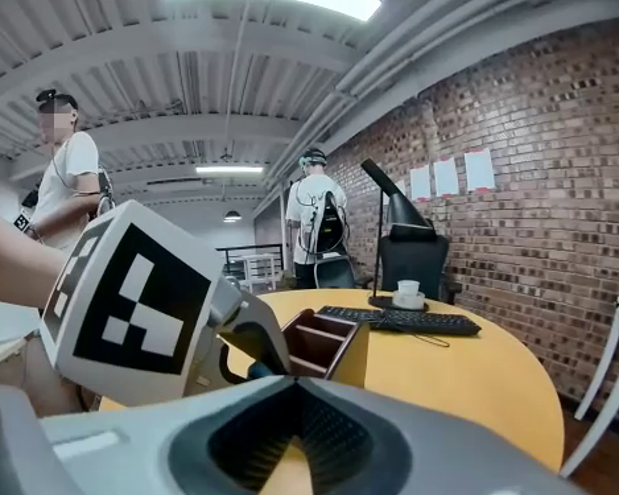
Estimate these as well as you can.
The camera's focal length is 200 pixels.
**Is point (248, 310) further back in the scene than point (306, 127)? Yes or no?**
No.

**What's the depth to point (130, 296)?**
6 centimetres.

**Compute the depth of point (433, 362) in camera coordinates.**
32 centimetres.

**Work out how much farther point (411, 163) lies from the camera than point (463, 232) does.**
43 centimetres.

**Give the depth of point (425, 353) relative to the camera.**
36 centimetres.

